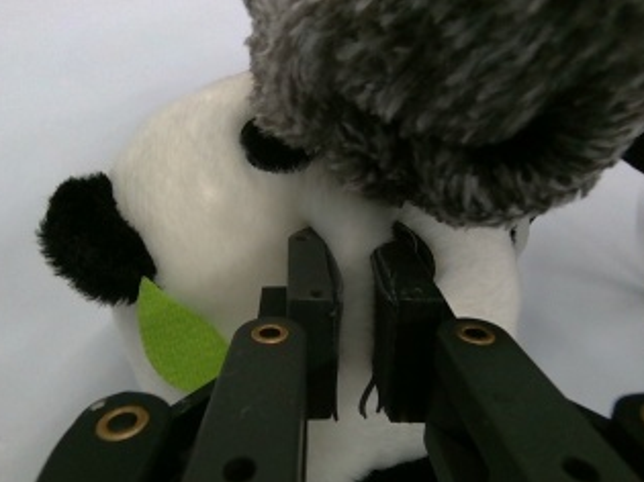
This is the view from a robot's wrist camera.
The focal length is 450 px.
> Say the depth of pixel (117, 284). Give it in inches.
approx. 4.0 inches
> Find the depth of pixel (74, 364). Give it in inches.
approx. 6.6 inches
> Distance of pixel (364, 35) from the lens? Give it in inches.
approx. 3.0 inches
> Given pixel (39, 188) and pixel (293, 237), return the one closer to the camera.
pixel (293, 237)
